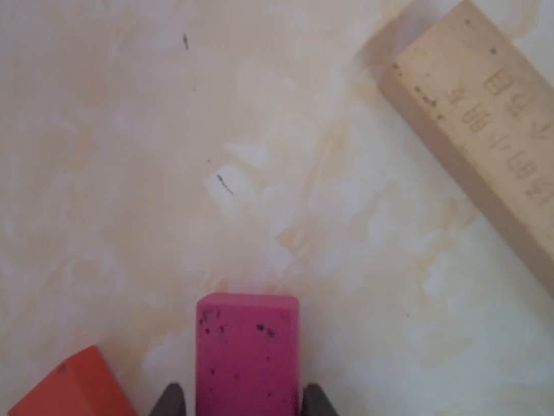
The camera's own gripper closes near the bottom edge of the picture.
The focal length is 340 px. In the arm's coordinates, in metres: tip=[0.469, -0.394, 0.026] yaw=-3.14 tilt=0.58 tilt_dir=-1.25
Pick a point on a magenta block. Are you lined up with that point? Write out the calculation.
Magenta block: at (246, 407)
Spot straight below the gripper: (243, 400)
Error right in the image ≈ 0.003 m
Error up in the image ≈ 0.001 m
Image right, in the arm's axes = (cos(yaw), sin(yaw)) = (cos(-3.14), sin(-3.14)) = (-1.000, -0.002)
Image up, in the arm's axes = (-sin(yaw), cos(yaw)) = (0.002, -1.000)
Move = error right × image right + error up × image up = 0.003 × (-1.000, -0.002) + 0.001 × (0.002, -1.000) = (-0.003, -0.001) m
New position = tip + move = (0.469, -0.394) + (-0.003, -0.001) = (0.466, -0.395) m
Distance to move = √((-0.003)² + (-0.001)²) = 0.003 m
Lined up (within 0.02 m)? 0.003 < 0.02, so yes
